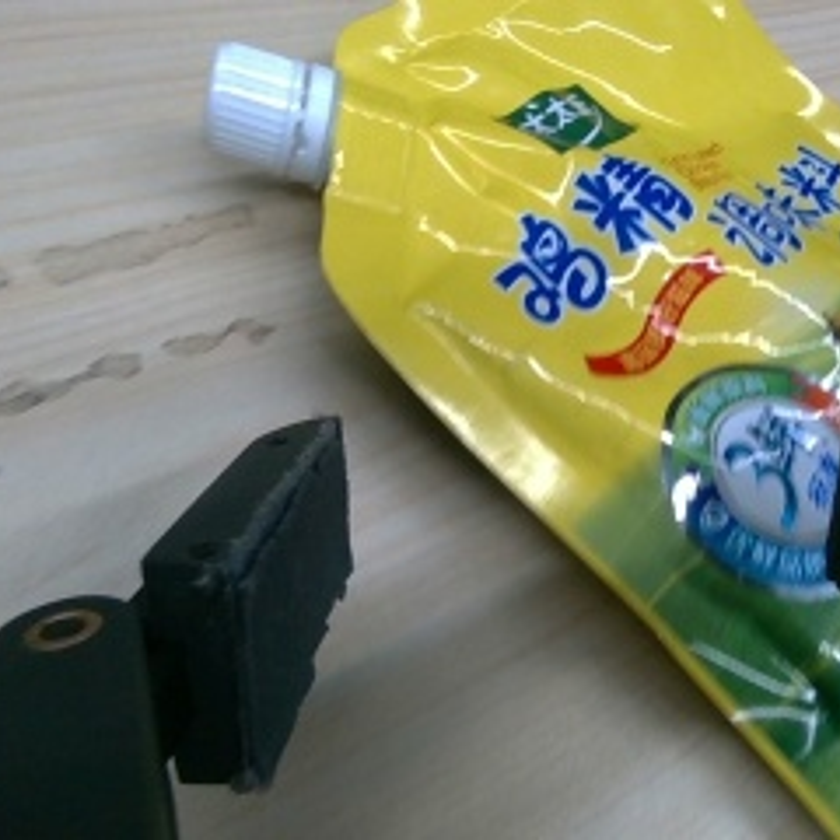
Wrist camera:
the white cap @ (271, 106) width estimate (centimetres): 2.1
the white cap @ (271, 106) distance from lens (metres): 0.135
